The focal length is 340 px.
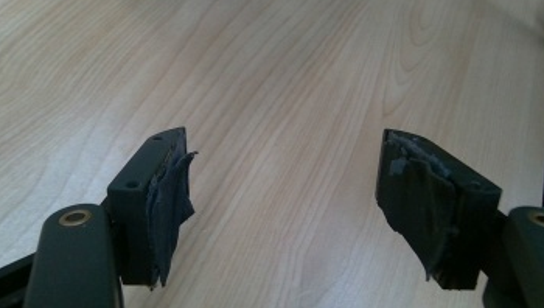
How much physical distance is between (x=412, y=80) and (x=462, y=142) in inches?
2.09

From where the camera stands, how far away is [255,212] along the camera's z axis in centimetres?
16.2

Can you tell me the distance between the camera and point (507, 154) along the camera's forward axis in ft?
0.81

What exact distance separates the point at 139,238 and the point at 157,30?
0.476 ft

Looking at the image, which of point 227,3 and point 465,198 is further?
point 227,3

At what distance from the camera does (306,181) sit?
178 millimetres

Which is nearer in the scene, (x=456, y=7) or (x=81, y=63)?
(x=81, y=63)

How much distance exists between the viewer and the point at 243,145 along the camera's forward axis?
0.565 ft

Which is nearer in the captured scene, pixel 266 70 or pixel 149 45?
pixel 149 45

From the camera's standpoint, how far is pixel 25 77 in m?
0.14

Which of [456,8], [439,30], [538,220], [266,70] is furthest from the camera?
[456,8]

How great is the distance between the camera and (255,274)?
151 millimetres

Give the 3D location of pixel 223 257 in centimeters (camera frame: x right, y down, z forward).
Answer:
(-2.2, 4.6, 14.9)

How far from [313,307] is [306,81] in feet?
0.40

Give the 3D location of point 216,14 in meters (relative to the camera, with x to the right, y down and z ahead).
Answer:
(-0.033, -0.083, 0.197)

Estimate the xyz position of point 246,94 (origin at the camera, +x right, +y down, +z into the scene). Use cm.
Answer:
(-1.4, -3.3, 18.4)

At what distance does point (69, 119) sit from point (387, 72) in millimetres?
195

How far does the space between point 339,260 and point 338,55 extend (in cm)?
12.8

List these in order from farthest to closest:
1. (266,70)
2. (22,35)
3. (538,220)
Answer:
(266,70) > (22,35) > (538,220)

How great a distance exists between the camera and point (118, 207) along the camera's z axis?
0.212ft

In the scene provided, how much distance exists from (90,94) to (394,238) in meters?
0.17

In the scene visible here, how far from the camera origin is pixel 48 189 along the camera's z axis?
0.434 feet

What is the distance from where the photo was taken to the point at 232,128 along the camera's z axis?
0.17 meters
